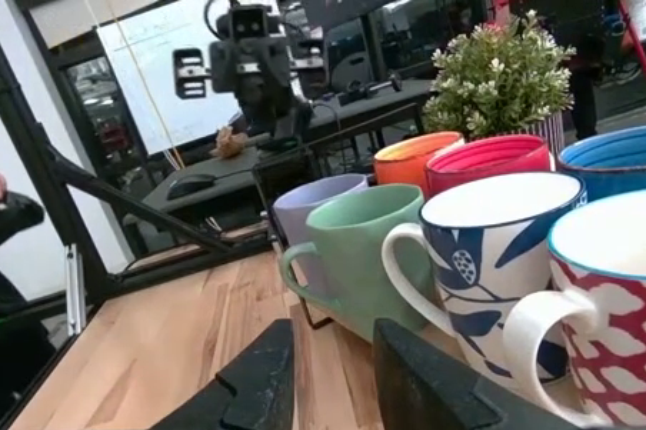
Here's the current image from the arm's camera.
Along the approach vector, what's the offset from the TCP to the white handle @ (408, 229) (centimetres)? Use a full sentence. Along the gripper's pointing direction, the white handle @ (408, 229) lies ahead of the fingertips by 17.4 centimetres.
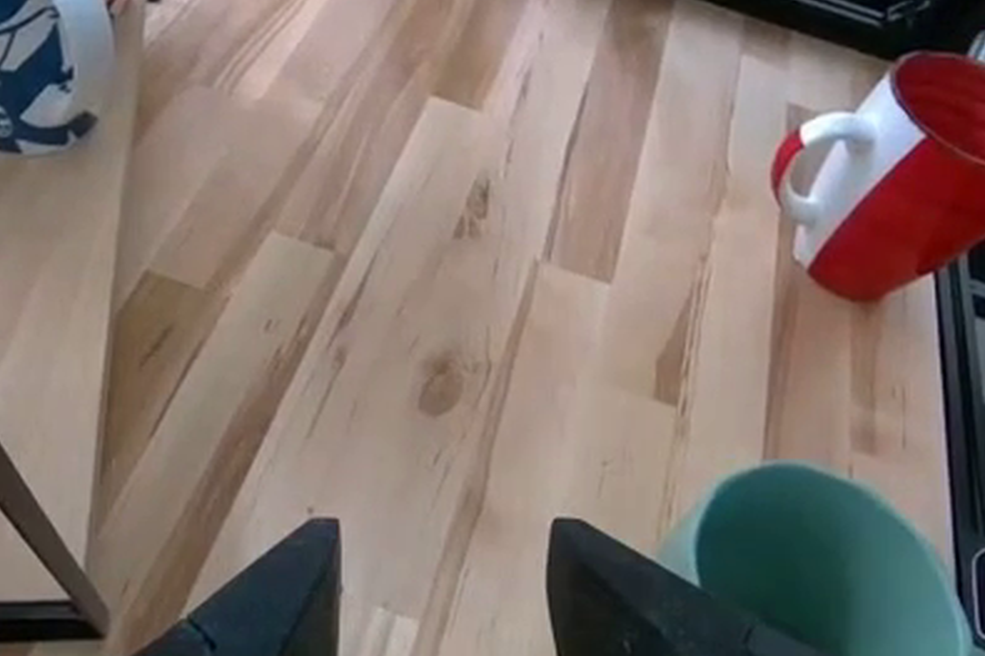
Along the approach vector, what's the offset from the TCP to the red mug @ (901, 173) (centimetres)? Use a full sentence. Along the gripper's pointing direction, the red mug @ (901, 173) lies ahead of the fingertips by 30.2 centimetres.
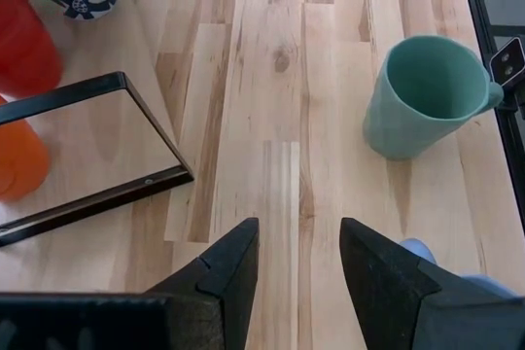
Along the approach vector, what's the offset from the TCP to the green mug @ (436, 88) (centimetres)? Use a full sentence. Along the gripper's pointing direction, the green mug @ (436, 88) lies ahead of the fingertips by 22.9 centimetres.
